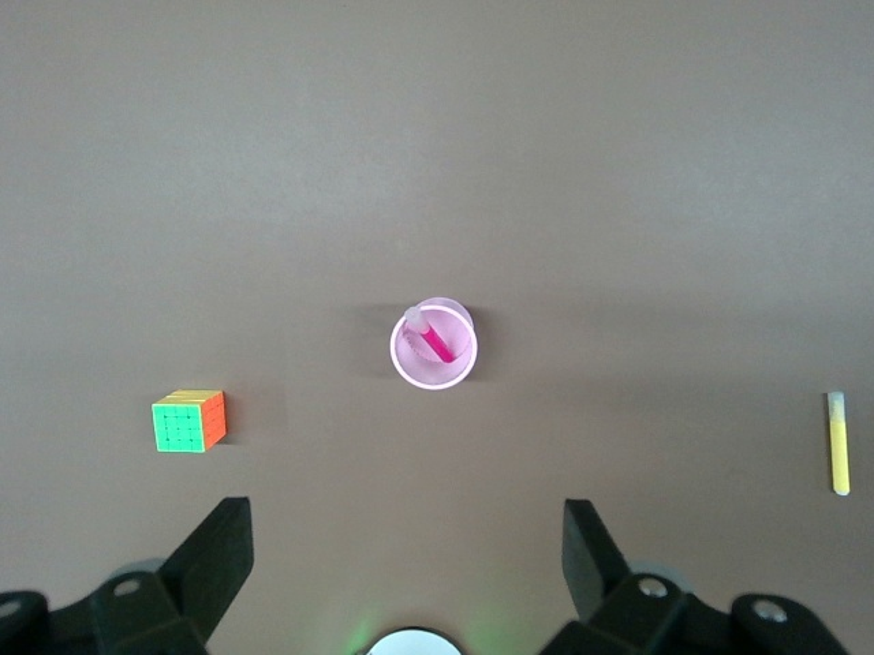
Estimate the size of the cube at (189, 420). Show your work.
True span ≈ 7.3 cm
Edge pixels: (189, 390), (189, 450)
Span in the image = 450 − 390 = 60 px
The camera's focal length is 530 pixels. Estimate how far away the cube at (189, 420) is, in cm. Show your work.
Distance = focal length × true span ÷ span in the image = 530 × 7.3 ÷ 60 = 64.5 cm
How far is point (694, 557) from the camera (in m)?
0.672
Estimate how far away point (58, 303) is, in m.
0.667
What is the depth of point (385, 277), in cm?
63.7
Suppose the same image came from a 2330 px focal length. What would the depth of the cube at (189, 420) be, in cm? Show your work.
Distance = focal length × true span ÷ span in the image = 2330 × 7.3 ÷ 60 = 283.5 cm
